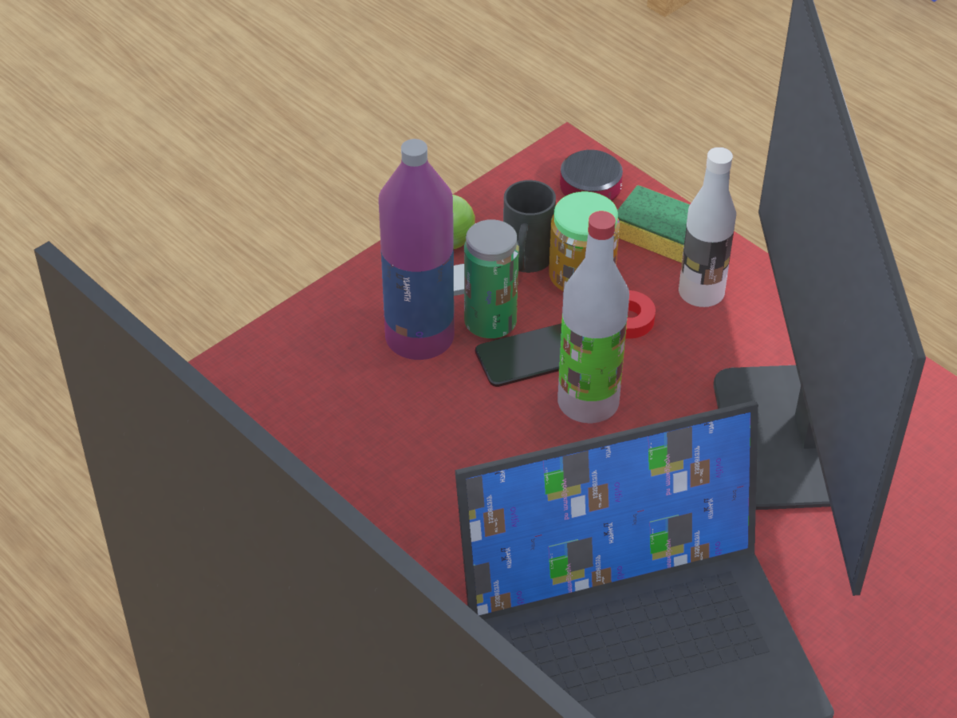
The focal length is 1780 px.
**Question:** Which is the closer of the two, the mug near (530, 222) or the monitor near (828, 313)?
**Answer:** the monitor

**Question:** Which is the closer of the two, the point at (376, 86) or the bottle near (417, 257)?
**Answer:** the bottle near (417, 257)

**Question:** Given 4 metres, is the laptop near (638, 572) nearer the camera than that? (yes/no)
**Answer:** yes

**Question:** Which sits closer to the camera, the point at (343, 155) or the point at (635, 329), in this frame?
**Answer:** the point at (635, 329)

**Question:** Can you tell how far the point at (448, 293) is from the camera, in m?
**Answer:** 2.18 metres

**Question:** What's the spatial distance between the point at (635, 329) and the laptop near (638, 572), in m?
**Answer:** 0.38 metres

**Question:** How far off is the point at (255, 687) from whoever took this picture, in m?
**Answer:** 2.18 metres

